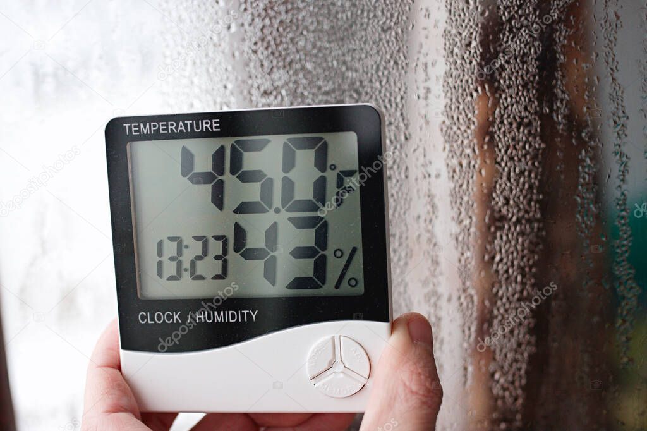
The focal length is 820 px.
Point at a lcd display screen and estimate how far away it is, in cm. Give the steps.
Pixel: (247, 215)
Endpoints: (133, 215), (360, 217)
Size in pixels = √((360 − 133)² + (217 − 215)²) = 227 px
Physical size ≈ 8.0 cm
Depth = focal length × physical size ÷ size in pixels = 820 × 8.0 ÷ 227 = 28.9 cm
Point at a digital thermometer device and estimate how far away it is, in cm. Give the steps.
Pixel: (250, 257)
Endpoints: (245, 112), (255, 409)
Size in pixels = √((255 − 245)² + (409 − 112)²) = 297 px
Physical size ≈ 10.5 cm
Depth = focal length × physical size ÷ size in pixels = 820 × 10.5 ÷ 297 = 29.0 cm
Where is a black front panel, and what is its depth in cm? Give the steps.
Pixel: (222, 303)
Endpoints: (117, 292), (383, 171)
Size in pixels = √((383 − 117)² + (292 − 171)²) = 292 px
Physical size ≈ 10.3 cm
Depth = focal length × physical size ÷ size in pixels = 820 × 10.3 ÷ 292 = 28.9 cm
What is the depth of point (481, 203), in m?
0.349
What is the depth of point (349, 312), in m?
0.284
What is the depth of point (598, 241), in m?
0.345
